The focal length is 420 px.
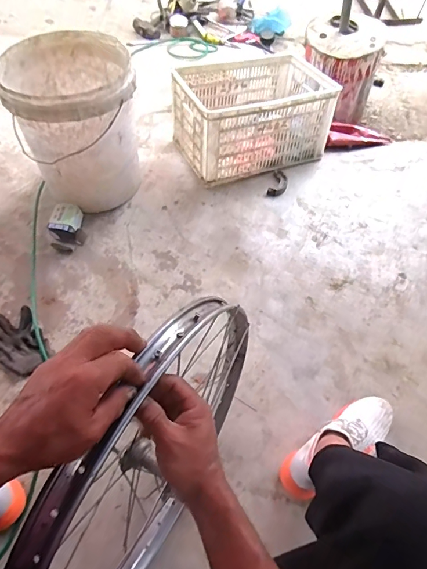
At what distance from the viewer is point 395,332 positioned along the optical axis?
101.3 centimetres

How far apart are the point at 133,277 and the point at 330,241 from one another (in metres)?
0.556

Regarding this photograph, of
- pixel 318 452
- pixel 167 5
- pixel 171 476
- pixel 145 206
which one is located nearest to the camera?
pixel 171 476

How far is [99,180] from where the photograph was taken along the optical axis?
111.1cm

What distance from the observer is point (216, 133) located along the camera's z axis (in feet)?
3.762

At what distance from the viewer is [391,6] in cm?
220.9

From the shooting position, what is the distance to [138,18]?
208.4 cm

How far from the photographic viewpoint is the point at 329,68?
1487 millimetres

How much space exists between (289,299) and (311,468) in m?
0.440

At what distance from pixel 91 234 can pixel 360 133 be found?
0.990m

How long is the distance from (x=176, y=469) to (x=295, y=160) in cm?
114.0

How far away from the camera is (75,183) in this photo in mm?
1106

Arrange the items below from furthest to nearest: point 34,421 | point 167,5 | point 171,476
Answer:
point 167,5 > point 171,476 > point 34,421

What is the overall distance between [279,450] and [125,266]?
1.954ft

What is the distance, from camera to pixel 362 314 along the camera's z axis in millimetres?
1042

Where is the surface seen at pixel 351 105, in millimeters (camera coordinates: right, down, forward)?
(538, -691, 1605)

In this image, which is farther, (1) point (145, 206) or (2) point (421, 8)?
(2) point (421, 8)

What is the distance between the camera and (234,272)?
3.639ft

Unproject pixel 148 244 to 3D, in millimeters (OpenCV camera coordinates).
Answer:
(-178, -111, 1157)

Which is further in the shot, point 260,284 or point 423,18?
point 423,18

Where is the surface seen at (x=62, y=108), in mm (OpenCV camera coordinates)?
(-331, -385, 931)

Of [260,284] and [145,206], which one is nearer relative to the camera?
[260,284]

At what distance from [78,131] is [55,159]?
0.344 feet
